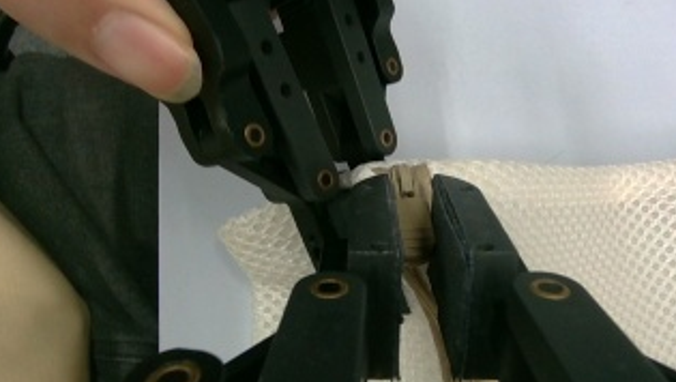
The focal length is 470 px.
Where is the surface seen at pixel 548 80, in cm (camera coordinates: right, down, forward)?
(8.6, -4.5, 18.4)

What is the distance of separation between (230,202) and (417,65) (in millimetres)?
90

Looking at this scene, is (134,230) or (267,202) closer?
(267,202)

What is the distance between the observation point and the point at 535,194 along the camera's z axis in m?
0.16

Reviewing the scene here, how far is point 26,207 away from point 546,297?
0.26 metres

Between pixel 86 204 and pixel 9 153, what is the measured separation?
0.04 m

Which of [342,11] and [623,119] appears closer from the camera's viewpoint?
[342,11]

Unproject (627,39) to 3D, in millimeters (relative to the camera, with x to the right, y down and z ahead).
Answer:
(125, -65, 190)

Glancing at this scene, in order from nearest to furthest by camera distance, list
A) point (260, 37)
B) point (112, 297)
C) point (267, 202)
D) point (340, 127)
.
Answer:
point (260, 37), point (340, 127), point (267, 202), point (112, 297)

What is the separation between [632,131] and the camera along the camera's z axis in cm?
17.8

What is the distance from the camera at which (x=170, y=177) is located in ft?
0.56

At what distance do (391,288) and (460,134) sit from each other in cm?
11.7

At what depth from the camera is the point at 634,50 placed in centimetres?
18.9

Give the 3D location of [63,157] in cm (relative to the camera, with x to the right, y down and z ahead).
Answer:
(-14.4, -1.8, 25.4)

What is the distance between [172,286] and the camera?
160mm

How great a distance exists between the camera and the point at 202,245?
0.537 ft

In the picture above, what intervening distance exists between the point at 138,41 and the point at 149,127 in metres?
0.19

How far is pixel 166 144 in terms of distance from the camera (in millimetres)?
174

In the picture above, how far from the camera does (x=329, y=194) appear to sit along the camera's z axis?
0.374ft

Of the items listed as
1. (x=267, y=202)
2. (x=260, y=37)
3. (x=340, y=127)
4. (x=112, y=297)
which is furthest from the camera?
(x=112, y=297)

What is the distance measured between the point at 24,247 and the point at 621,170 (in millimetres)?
257

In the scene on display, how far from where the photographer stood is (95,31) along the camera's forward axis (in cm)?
8.6

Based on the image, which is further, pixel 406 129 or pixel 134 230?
pixel 134 230
